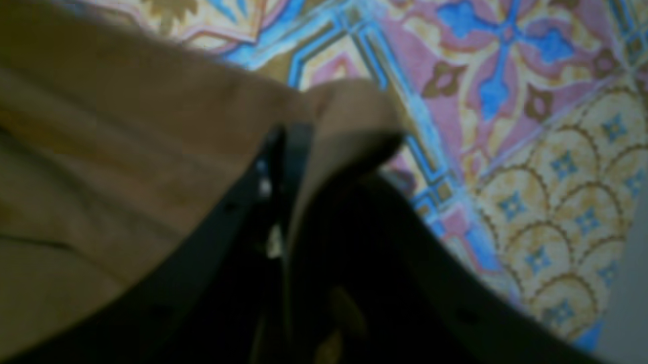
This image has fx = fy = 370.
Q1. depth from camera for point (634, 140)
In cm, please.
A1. 16.6 cm or so.

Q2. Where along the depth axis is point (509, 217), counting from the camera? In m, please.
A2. Roughly 0.155 m.

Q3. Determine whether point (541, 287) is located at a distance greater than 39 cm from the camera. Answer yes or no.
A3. no

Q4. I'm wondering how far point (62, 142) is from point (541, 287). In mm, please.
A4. Straight line: 192 mm.

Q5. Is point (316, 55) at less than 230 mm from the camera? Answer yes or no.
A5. yes

